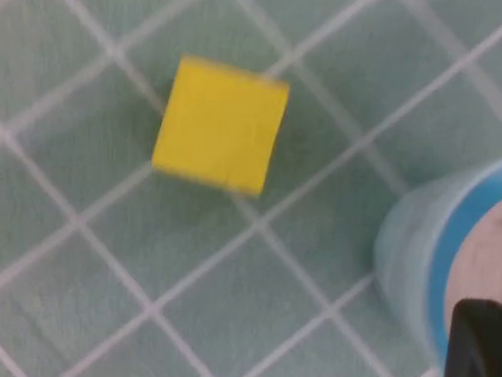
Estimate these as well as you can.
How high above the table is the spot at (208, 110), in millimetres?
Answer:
36 mm
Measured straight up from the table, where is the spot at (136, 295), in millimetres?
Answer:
0 mm
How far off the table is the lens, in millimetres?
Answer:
260 mm
